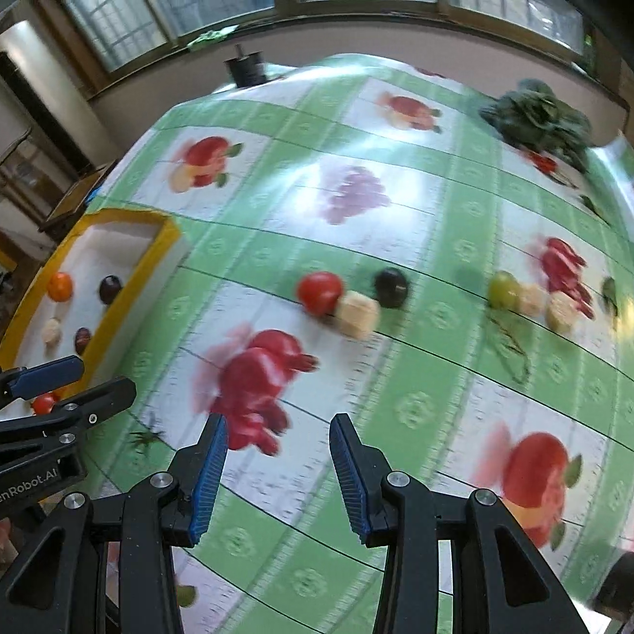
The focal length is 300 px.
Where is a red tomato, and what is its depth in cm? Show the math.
Location: (320, 291)
Edge pixels: (308, 313), (329, 272)
Span in pixels = √((329 − 308)² + (313 − 272)²) = 46 px
True span ≈ 3.1 cm
Depth = focal length × true span ÷ span in pixels = 300 × 3.1 ÷ 46 = 20.2 cm
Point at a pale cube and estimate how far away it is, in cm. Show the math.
Location: (358, 313)
Edge pixels: (347, 336), (365, 295)
Span in pixels = √((365 − 347)² + (336 − 295)²) = 45 px
True span ≈ 2.8 cm
Depth = focal length × true span ÷ span in pixels = 300 × 2.8 ÷ 45 = 18.7 cm
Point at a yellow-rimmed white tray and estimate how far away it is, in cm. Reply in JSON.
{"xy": [169, 239], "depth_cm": 24.6}
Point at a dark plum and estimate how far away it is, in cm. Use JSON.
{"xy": [391, 288], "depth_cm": 18.3}
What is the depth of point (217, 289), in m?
0.25
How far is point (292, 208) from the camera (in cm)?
26.3
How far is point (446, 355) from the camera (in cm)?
17.5
